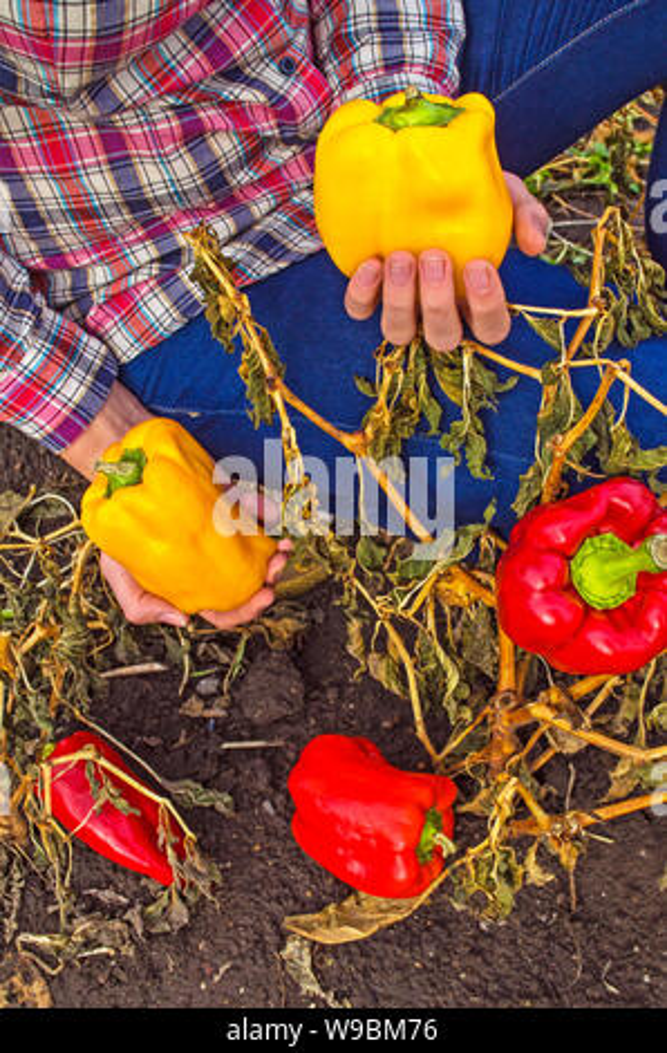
Next: overall length of the red bell pepper near (370, 816). (in cm) Round it. Leave out the unit.
10
I need the width of the red bell pepper near (370, 816). (in cm) Round it. Leave out the unit.
7
What's the camera depth reading for the dry brown leaf near (352, 917)? (in cm) Round it. Leave out the unit.
88
I'm curious how wide the large yellow bell pepper near (412, 180) is. (in cm) Round it. Leave out the unit.
9
Tell me the distance between the camera and the red bell pepper near (370, 816). (in cm) Round it. Leave out the unit.
85
